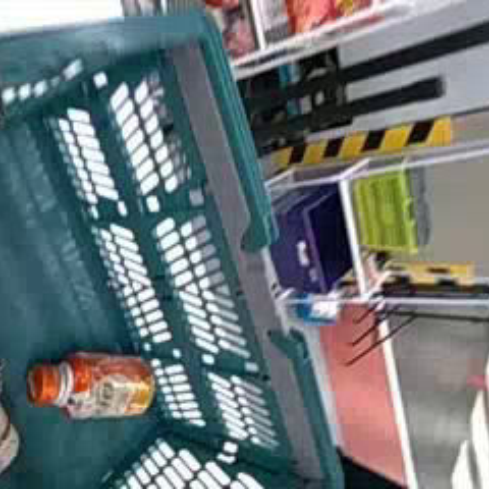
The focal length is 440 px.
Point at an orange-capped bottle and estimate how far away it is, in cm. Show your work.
Position in the image: (98, 384)
Edge pixels: (29, 386), (153, 386)
Span in pixels = 153 − 29 = 124 px
Physical span ≈ 13.2 cm
Depth = focal length × physical span ÷ span in pixels = 440 × 13.2 ÷ 124 = 46.8 cm
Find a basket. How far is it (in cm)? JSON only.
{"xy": [60, 235], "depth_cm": 48.3}
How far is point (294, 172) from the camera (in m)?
2.183
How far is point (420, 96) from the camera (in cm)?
133.3
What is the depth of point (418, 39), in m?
1.689
